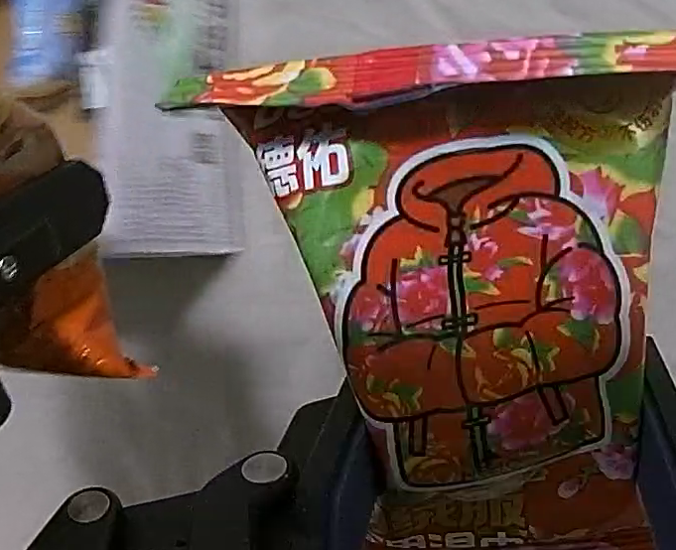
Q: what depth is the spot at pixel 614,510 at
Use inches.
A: 3.8 inches.
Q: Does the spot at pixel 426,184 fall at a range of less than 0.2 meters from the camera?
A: Yes.
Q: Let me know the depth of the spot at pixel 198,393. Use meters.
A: 0.355 meters.
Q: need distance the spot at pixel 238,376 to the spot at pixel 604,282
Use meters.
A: 0.282 meters.
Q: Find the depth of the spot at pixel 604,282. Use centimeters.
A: 8.4 centimeters.
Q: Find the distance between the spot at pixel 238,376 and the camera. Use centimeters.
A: 34.3 centimeters.
